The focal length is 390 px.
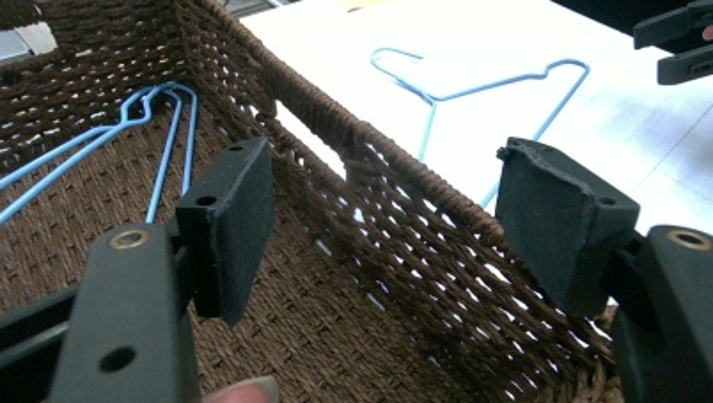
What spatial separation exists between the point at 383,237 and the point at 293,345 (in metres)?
0.085

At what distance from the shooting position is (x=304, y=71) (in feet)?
1.357

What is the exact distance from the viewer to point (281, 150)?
263mm

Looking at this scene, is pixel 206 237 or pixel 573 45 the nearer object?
pixel 206 237

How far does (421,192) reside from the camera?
0.582ft

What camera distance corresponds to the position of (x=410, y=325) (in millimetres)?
238

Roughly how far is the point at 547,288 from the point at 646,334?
24mm

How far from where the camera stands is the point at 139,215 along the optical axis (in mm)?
277

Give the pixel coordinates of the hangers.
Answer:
[169,137]

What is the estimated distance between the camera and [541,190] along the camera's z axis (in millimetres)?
96

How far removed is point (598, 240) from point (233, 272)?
0.078 m

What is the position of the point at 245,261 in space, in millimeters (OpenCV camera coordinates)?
(-26, 14, 91)

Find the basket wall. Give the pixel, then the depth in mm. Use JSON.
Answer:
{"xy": [430, 260], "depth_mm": 190}

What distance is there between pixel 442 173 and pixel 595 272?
0.255 meters

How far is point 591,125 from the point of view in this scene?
39.3 centimetres

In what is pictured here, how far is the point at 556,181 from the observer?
90 mm

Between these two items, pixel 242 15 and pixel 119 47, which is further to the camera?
pixel 242 15

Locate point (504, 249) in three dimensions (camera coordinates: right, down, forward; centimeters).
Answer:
(5.8, 1.9, 15.1)

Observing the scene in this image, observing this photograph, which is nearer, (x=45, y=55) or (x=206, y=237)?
(x=206, y=237)
